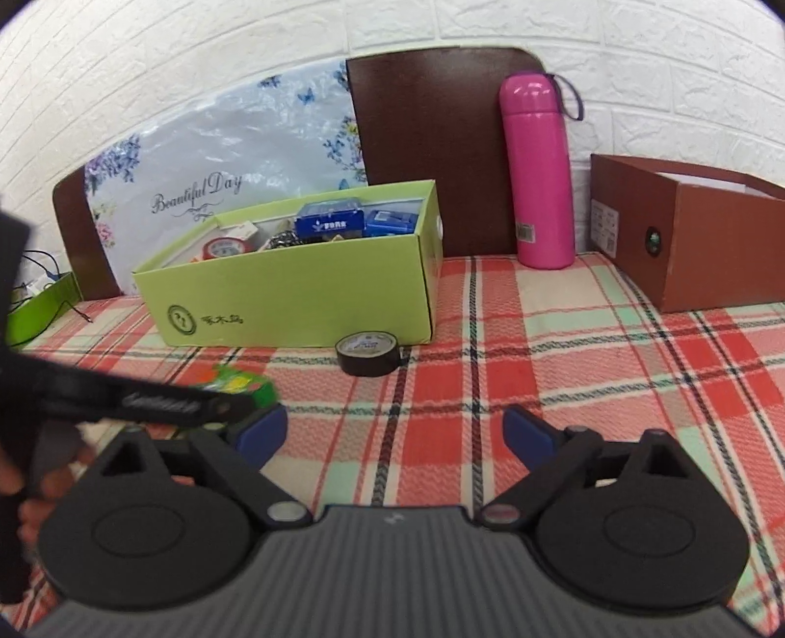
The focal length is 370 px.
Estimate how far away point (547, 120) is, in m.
0.28
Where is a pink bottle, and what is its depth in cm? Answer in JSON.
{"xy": [530, 98], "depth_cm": 27.8}
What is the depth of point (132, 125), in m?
0.40
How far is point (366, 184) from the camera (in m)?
0.40
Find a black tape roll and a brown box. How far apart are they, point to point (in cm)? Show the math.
Black tape roll: at (363, 353), depth: about 25.6 cm
Brown box: at (639, 213), depth: about 26.4 cm
Difference across the image: about 26.9 cm
Depth difference = 26.4 - 25.6 = 0.8 cm
Distance = sqrt(difference across the image^2 + depth difference^2) = sqrt(26.9^2 + 0.8^2) = 26.9 cm
